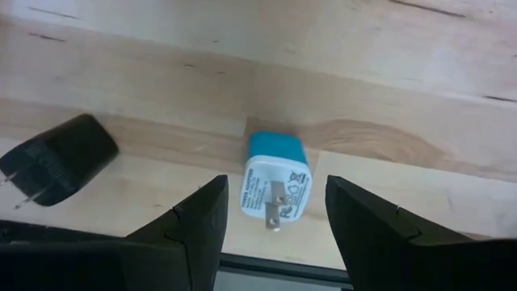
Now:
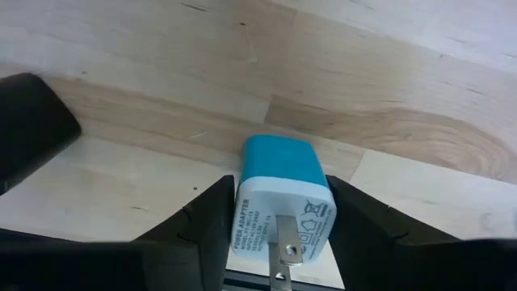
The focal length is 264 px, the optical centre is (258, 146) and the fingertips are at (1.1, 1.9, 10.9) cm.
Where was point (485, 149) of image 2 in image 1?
[409, 144]
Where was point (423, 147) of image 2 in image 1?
[363, 146]
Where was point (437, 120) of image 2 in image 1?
[368, 126]
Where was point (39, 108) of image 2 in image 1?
[91, 136]
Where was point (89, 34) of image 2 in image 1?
[122, 86]
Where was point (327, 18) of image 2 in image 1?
[277, 64]
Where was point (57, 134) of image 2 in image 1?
[103, 154]
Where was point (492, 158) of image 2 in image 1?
[416, 151]
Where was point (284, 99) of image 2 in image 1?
[256, 119]
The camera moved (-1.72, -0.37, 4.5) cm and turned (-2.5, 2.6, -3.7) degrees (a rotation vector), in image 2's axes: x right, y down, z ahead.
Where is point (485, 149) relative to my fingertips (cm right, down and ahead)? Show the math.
Match in image 1: (409, 144)
Lens distortion: small
Without the rotation = (409, 144) rotated by (2.5, -2.6, 3.7) degrees = (394, 142)
Parallax in x = 394 - 485 = -91 px
Pixels from centre = 394 - 258 = 136 px
Depth = (focal length · move right - pixels from centre · move ahead) / parallax = (264 · (-1.72) - 136 · 4.5) / (-91) = (-454.08 - 612) / (-91) = -1066.08 / (-91) = 11.7 cm
Right of the camera ≈ 10.2 cm
Down from the camera ≈ 0.1 cm
Offset = (right, down, depth) - fingertips = (10.2, 0.1, 11.7) - (1.1, 1.9, 10.9) = (9.1, -1.8, 0.8) cm
If I closed now, would that point be between the fingertips? no
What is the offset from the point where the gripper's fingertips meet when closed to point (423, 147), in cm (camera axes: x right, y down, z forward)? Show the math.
Match in image 1: (363, 146)
Lens distortion: small
Without the rotation = (363, 146) rotated by (2.5, -2.6, 3.7) degrees = (350, 141)
Parallax in x = 350 - 423 = -73 px
Pixels from centre = 350 - 258 = 92 px
Depth = (focal length · move right - pixels from centre · move ahead) / parallax = (264 · (-1.72) - 92 · 4.5) / (-73) = (-454.08 - 414) / (-73) = -868.08 / (-73) = 11.9 cm
Right of the camera = (x - centre x) · depth / focal length = (423 - 258) · 11.9 / 264 = 7.4 cm
Down from the camera = (y - centre y) · depth / focal length = (147 - 146) · 11.9 / 264 = 0.0 cm
Offset = (right, down, depth) - fingertips = (7.4, 0.0, 11.9) - (1.1, 1.9, 10.9) = (6.3, -1.9, 1.0) cm
If I closed now, would that point be between the fingertips? no
